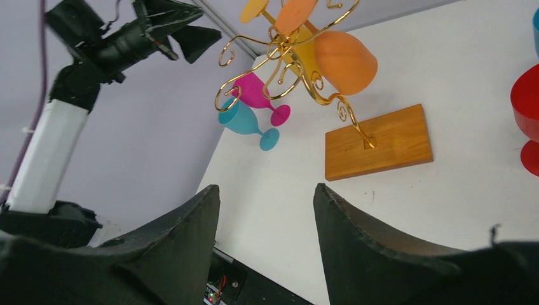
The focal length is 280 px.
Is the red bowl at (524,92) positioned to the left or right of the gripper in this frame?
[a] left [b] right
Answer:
b
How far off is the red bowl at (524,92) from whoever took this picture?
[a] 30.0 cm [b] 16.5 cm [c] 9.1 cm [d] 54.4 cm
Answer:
a
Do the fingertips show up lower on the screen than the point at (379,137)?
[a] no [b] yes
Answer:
b
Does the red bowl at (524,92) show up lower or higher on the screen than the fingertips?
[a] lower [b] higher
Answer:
b
